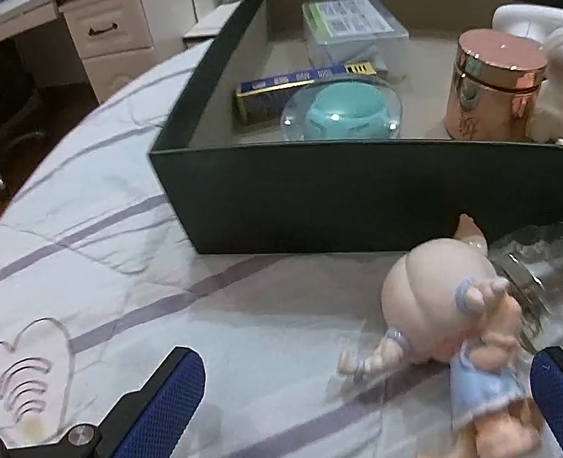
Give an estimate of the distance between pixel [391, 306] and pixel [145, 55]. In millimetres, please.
1091 millimetres

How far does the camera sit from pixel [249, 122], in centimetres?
21.9 centimetres

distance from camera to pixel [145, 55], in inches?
38.8 inches

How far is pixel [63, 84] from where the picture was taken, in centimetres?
189.2 centimetres

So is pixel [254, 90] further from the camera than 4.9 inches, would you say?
yes

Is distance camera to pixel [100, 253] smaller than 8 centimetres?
no

